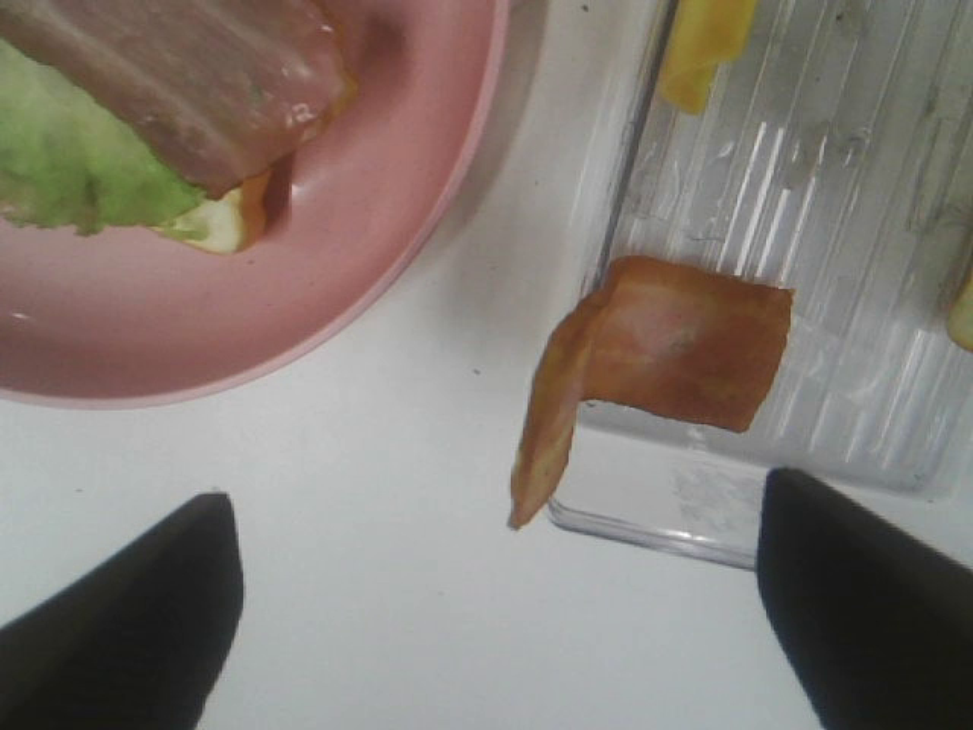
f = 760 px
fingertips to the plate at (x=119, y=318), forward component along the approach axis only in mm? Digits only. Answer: 97
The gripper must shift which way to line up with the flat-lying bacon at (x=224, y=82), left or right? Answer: left
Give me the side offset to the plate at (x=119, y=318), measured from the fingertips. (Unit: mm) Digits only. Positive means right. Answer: -98
